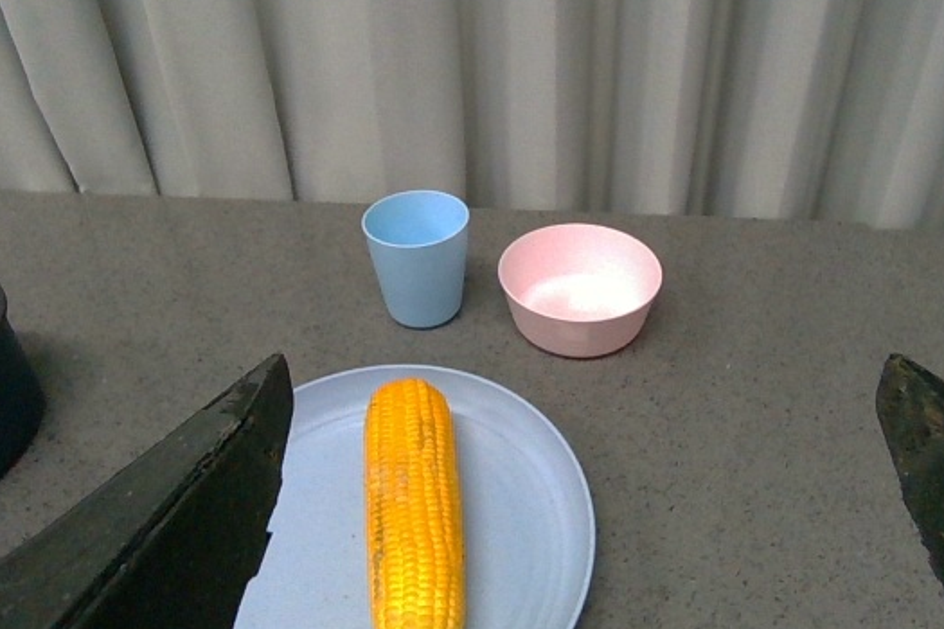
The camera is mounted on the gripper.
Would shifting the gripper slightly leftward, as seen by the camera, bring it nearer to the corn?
yes
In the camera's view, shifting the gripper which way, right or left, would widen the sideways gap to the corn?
right
